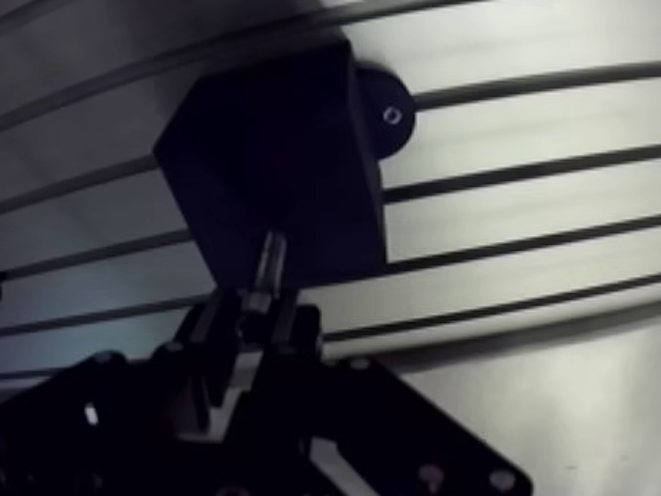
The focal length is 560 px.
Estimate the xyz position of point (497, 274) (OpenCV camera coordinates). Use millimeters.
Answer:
(100, 16, 324)

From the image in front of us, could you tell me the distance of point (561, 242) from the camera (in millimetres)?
308

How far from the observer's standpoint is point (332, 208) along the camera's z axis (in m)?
0.211

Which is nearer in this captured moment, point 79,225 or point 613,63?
point 613,63

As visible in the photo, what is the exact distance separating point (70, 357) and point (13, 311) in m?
0.058

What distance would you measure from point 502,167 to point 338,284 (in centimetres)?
11.9

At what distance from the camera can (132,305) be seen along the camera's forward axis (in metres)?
0.354

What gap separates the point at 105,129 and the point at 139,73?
3.7 centimetres

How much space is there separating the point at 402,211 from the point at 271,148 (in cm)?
11.8

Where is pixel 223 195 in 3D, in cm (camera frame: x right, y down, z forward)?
(-4.0, -2.0, 20.7)

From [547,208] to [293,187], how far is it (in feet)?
0.520

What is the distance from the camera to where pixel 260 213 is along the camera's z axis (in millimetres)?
213

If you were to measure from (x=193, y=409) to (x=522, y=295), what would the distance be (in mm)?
254

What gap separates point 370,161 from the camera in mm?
217

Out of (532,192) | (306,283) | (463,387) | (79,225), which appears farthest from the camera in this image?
(463,387)

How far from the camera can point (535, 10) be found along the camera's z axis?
22.3 centimetres

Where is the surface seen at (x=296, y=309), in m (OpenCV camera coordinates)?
(-0.010, 0.019, 0.170)

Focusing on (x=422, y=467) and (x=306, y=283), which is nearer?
(x=422, y=467)

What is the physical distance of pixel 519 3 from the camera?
221 mm

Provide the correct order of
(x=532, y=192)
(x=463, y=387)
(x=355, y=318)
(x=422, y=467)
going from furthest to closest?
1. (x=463, y=387)
2. (x=355, y=318)
3. (x=532, y=192)
4. (x=422, y=467)

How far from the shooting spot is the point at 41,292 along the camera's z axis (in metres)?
0.345

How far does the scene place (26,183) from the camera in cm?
28.8
